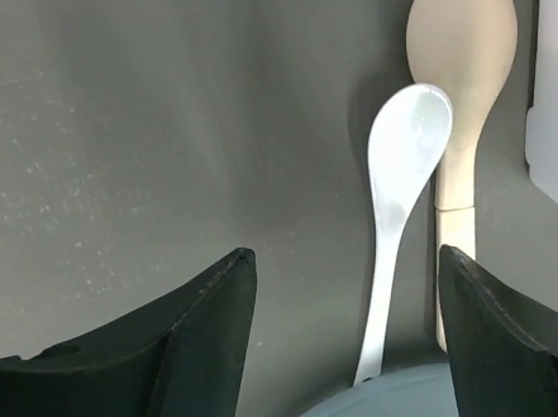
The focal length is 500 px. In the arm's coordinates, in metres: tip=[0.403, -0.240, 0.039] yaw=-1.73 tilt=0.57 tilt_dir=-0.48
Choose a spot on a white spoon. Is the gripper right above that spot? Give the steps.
White spoon: at (409, 134)
Where the gripper would land: (335, 235)
Gap right in the picture ~ 0.021 m
Gap up in the picture ~ 0.036 m
Picture right, in the arm's axes = (cos(yaw), sin(yaw)) = (cos(-1.73), sin(-1.73)) = (-0.159, -0.987)
Picture up, in the arm's axes = (-sin(yaw), cos(yaw)) = (0.987, -0.159)
Move = gap right * picture right + gap up * picture up = 0.021 * (-0.159, -0.987) + 0.036 * (0.987, -0.159) = (0.032, -0.026) m
Target = tip + move = (0.403, -0.240) + (0.032, -0.026) = (0.435, -0.266) m
Length of the move = sqrt(0.032**2 + (-0.026)**2) = 0.041 m
Lined up (within 0.02 m)? 0.041 >= 0.02, so no
